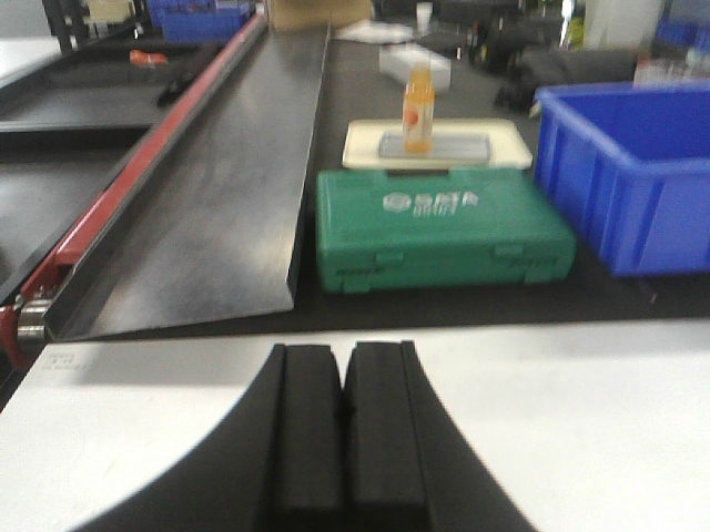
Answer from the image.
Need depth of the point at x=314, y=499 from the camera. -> Its depth is about 7.5 cm.
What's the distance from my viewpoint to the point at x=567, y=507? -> Roughly 51.9 cm from the viewpoint.
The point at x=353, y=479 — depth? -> 7.8 cm or so.
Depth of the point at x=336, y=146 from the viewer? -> About 124.1 cm from the camera.
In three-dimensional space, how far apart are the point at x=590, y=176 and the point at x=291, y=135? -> About 66.0 cm, straight-line.
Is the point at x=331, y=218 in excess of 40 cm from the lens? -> Yes
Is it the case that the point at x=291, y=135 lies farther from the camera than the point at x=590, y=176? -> Yes
